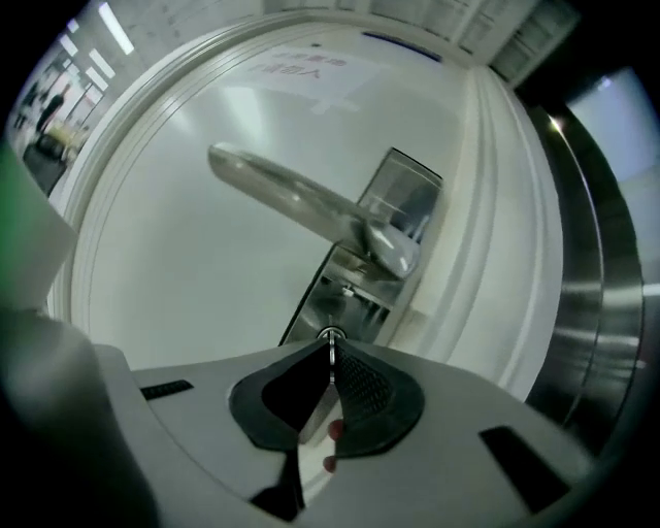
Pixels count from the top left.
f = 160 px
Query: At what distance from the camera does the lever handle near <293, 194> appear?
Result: 67 mm
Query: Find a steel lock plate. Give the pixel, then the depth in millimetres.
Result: <364, 271>, 121 mm
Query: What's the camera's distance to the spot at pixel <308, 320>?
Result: 120 mm
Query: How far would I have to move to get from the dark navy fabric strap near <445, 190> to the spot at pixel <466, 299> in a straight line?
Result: There isn't a dark navy fabric strap in this view.
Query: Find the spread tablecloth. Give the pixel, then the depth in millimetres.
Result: I'd need a view that shows the spread tablecloth, and this one doesn't.
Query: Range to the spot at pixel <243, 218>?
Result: 136 mm
